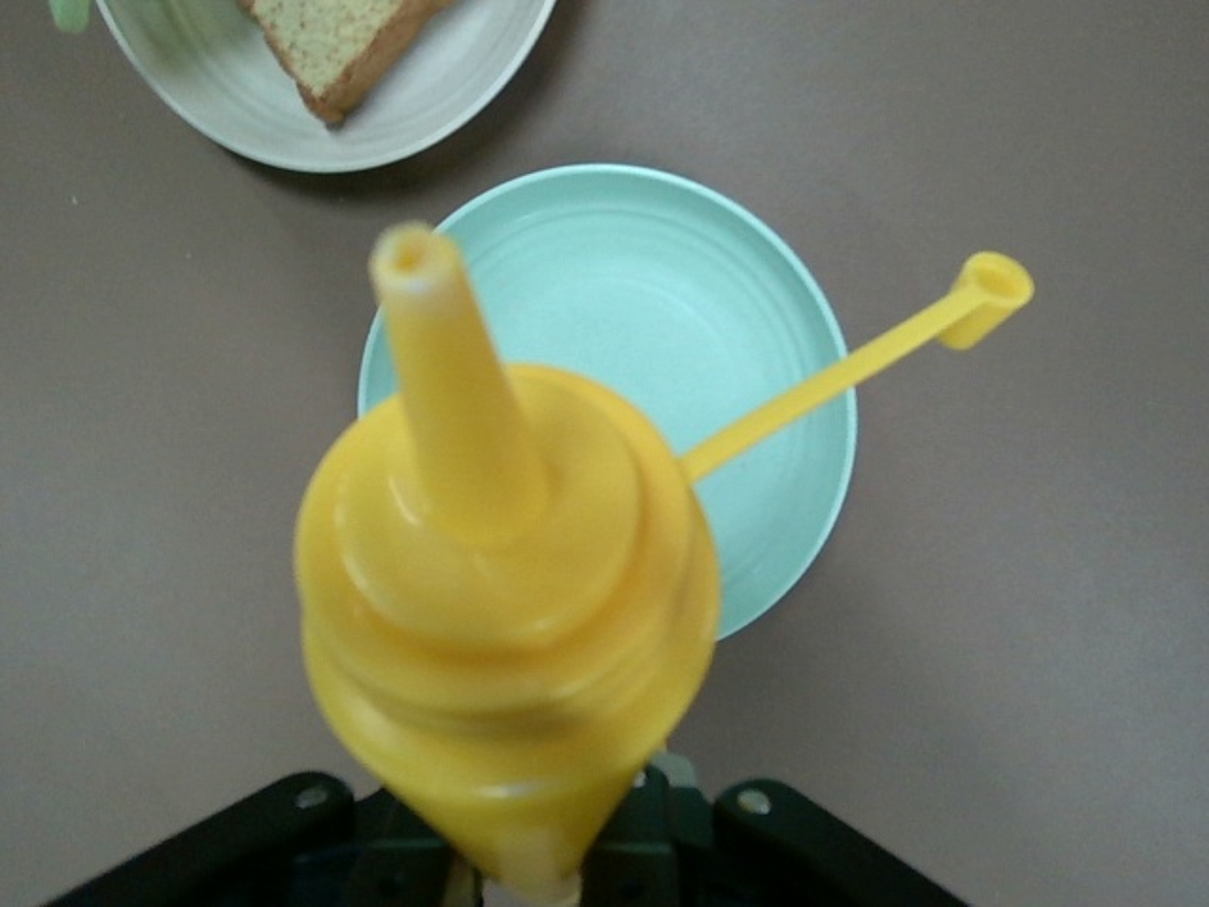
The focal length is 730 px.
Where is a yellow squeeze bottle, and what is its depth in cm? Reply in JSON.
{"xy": [505, 562], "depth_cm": 7.3}
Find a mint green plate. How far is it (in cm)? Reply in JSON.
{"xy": [631, 278], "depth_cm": 29.5}
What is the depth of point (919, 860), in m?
0.335
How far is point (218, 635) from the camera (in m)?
0.368
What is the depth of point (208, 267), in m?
0.327
